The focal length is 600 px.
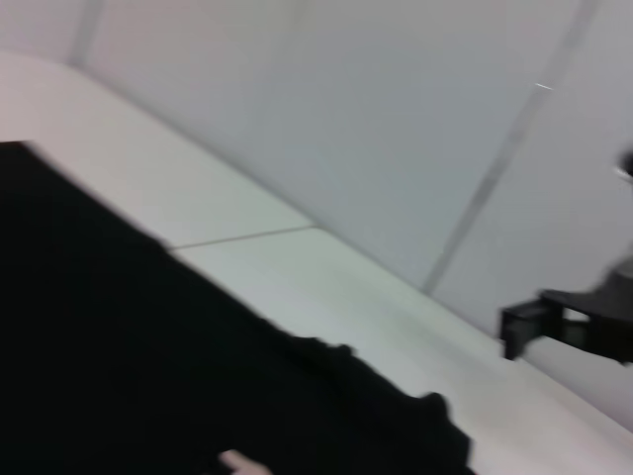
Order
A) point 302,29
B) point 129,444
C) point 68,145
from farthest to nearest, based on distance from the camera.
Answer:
point 302,29, point 68,145, point 129,444

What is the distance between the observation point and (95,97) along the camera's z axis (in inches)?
41.16

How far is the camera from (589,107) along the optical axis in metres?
0.788

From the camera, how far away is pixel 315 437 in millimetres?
457

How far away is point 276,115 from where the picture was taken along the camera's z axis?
1033 mm

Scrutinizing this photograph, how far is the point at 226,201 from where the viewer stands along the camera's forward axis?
863 mm

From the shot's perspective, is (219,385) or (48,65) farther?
(48,65)

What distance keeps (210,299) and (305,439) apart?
0.587 ft

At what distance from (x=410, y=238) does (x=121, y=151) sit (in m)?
0.438

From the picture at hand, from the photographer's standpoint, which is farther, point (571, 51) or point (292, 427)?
point (571, 51)

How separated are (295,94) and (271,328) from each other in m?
0.552

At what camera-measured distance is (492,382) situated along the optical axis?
72.4 centimetres

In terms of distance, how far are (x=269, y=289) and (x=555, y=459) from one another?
34.1 centimetres

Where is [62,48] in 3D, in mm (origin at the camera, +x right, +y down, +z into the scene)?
(-464, -361, 1142)

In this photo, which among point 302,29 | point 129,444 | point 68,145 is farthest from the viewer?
point 302,29

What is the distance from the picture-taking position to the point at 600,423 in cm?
77.1

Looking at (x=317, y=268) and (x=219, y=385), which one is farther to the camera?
(x=317, y=268)

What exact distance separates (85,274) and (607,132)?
0.653m

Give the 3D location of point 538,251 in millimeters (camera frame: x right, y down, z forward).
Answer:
(313, 15, 832)

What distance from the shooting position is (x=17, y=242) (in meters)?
0.508

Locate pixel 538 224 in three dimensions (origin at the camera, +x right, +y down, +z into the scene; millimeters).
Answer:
(312, -23, 828)

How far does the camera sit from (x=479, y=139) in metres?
0.855

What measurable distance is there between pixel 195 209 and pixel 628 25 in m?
0.593
